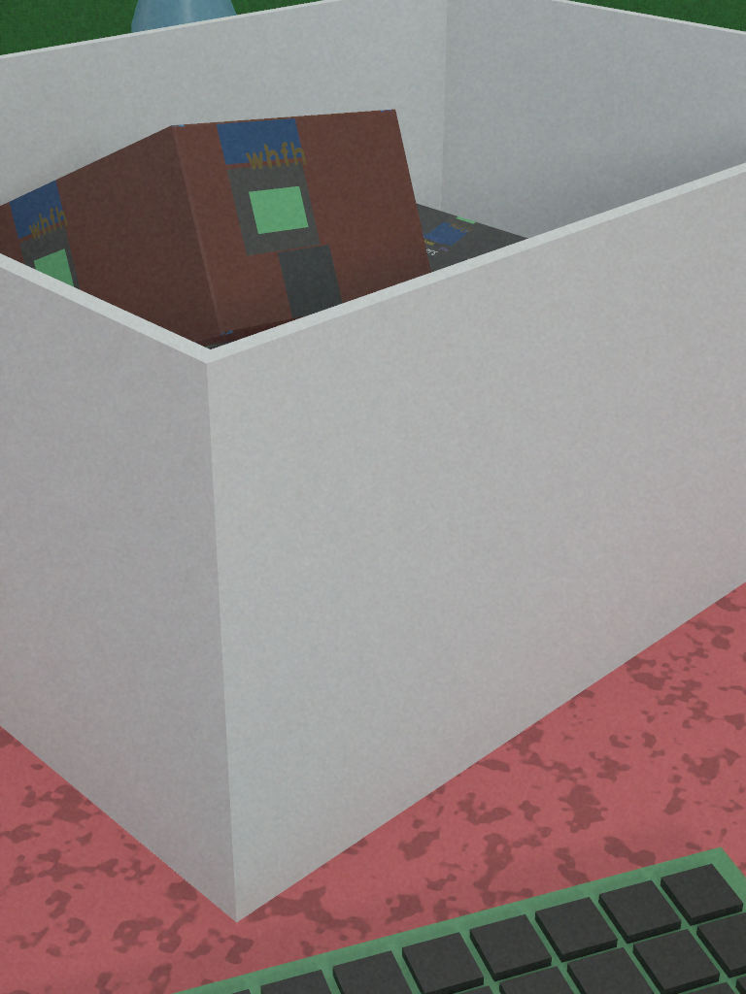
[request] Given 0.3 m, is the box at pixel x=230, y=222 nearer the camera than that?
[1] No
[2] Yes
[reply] [1] No
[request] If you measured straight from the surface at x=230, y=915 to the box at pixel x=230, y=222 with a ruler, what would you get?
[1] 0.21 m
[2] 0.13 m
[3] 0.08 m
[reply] [1] 0.21 m
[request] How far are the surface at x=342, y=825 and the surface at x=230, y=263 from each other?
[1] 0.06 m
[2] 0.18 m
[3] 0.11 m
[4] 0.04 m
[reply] [2] 0.18 m
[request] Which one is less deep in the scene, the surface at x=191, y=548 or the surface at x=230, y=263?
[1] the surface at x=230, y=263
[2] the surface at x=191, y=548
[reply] [2] the surface at x=191, y=548
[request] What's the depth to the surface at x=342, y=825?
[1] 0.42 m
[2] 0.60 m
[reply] [1] 0.42 m
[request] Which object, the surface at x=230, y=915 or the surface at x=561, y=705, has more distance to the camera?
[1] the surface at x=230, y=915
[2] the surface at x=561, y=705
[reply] [2] the surface at x=561, y=705
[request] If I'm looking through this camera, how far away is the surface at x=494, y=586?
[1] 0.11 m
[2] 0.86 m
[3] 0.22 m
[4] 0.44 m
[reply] [4] 0.44 m
